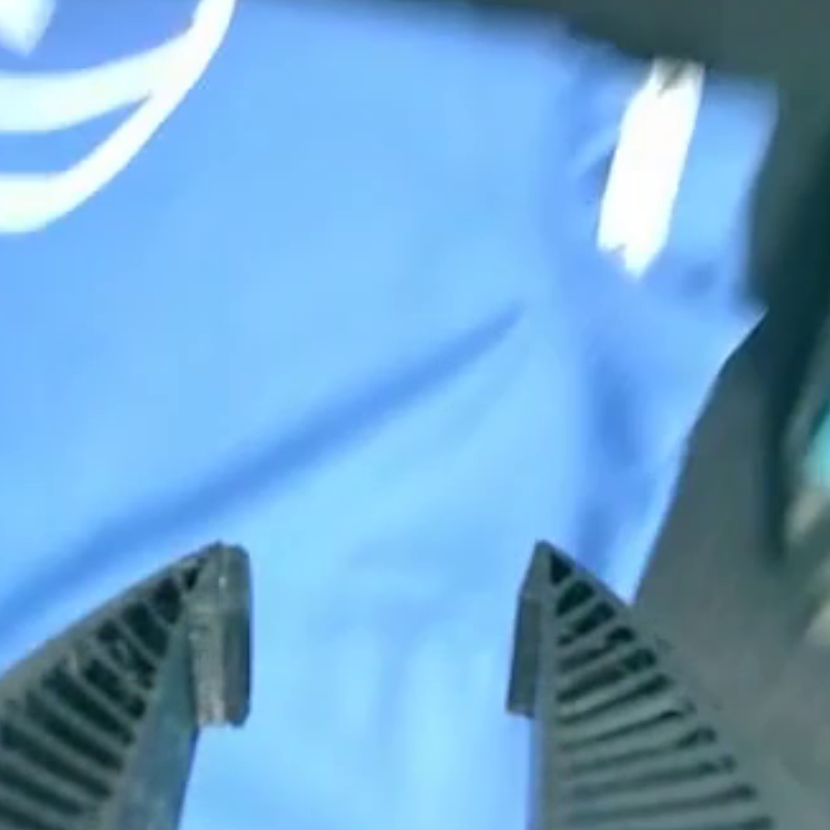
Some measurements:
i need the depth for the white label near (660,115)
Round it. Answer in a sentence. From the lens, the white label near (660,115) is about 25 centimeters away.
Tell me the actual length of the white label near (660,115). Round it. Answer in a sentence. Measured along its longest side, the white label near (660,115) is about 4 centimeters.
